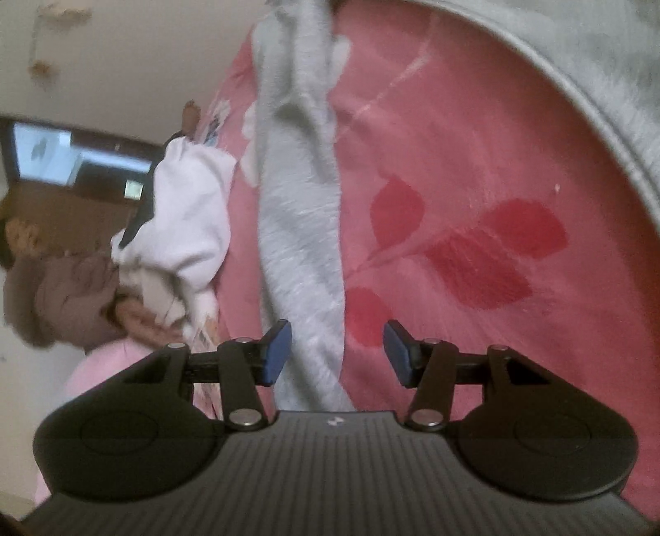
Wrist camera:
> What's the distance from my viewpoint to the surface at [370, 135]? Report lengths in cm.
21.9
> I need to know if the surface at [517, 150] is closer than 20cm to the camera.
Yes
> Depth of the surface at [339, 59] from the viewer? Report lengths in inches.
10.3
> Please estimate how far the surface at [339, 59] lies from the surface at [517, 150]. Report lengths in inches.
8.4
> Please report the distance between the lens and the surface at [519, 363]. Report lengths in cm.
7.6
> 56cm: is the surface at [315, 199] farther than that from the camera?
No
